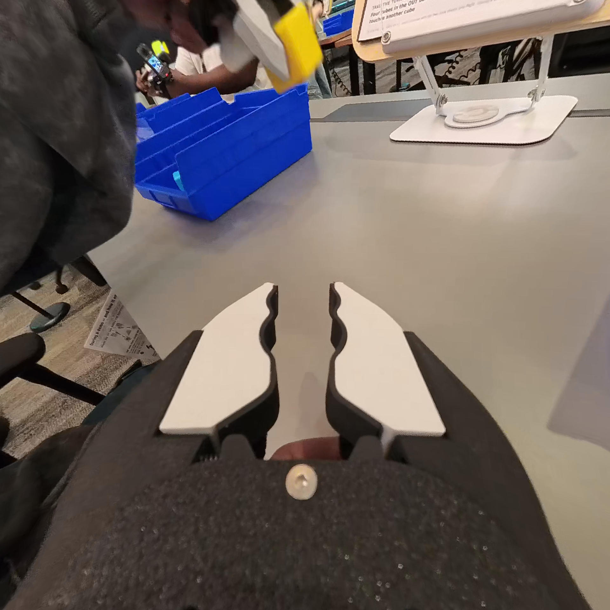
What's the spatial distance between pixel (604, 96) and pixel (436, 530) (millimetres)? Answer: roughly 616 mm
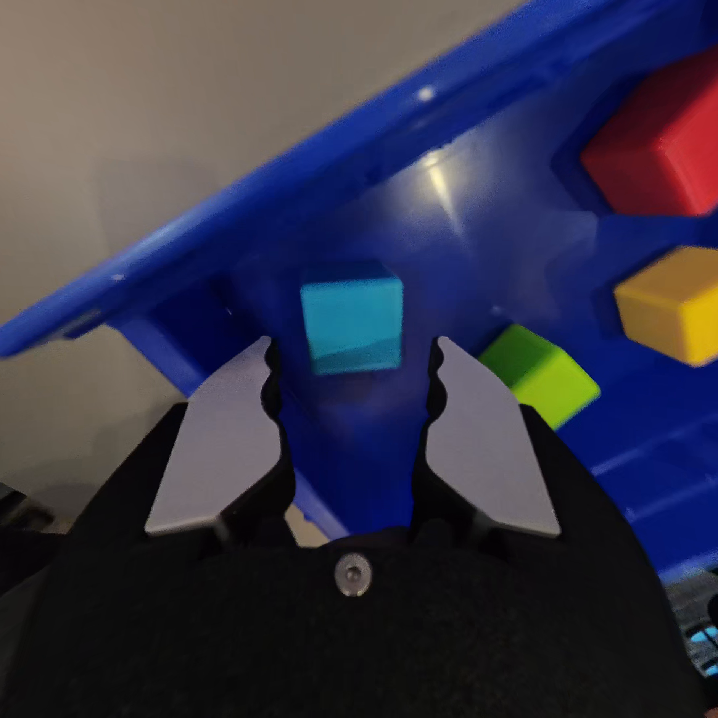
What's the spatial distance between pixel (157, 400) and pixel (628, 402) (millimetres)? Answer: roughly 292 mm
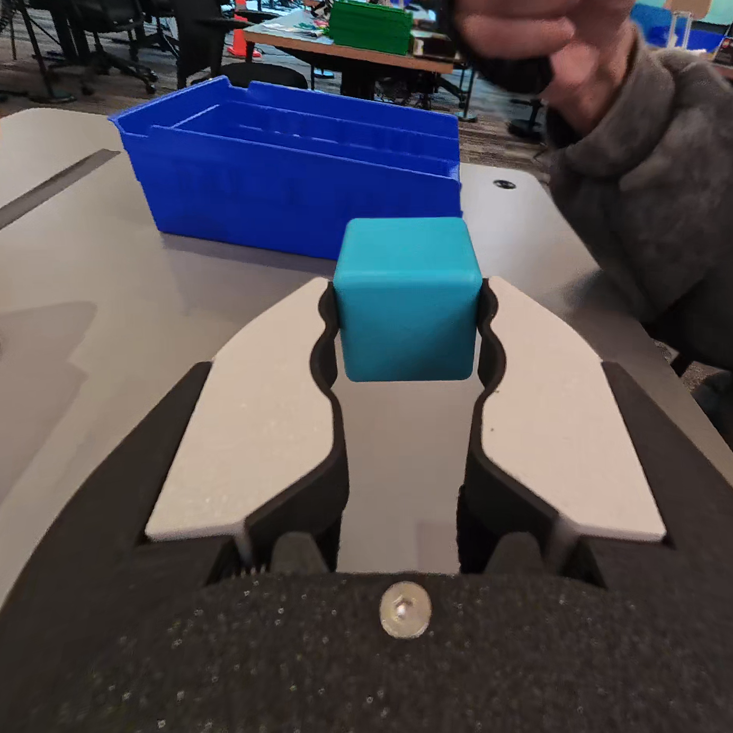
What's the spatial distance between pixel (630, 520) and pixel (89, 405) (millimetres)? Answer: roughly 289 mm
